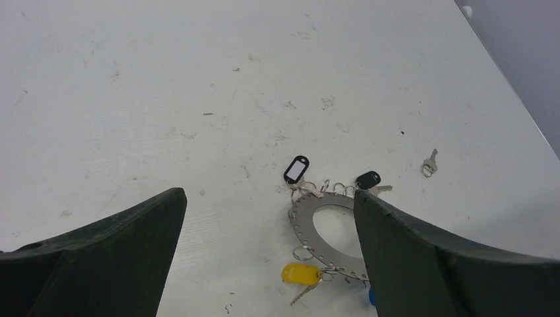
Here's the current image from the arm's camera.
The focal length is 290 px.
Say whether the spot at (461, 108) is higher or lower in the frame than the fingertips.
Higher

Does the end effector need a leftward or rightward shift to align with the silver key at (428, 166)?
Right

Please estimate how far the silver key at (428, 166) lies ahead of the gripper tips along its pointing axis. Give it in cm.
About 21.6 centimeters

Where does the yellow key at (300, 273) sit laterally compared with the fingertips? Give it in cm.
Right: 2.9 centimeters

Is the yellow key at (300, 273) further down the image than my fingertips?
Yes

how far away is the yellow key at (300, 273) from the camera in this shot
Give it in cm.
About 31.9 centimeters

